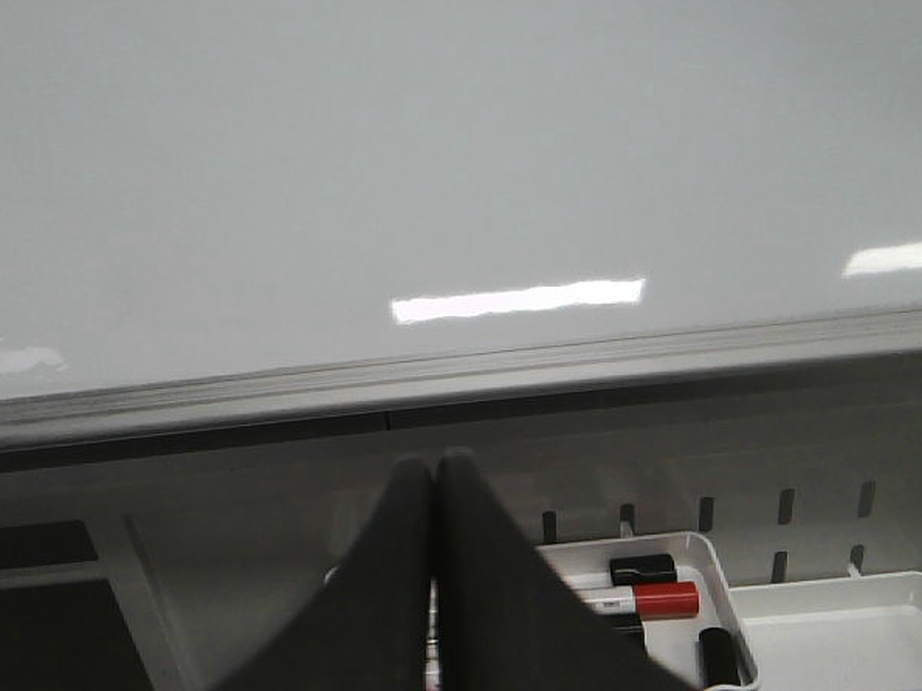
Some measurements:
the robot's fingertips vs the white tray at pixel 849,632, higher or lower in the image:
higher
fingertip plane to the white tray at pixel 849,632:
21.2 cm
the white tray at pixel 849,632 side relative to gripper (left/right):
right
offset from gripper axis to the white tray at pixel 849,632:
21.8 cm right and 23.1 cm down
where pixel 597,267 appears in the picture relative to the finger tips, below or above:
above
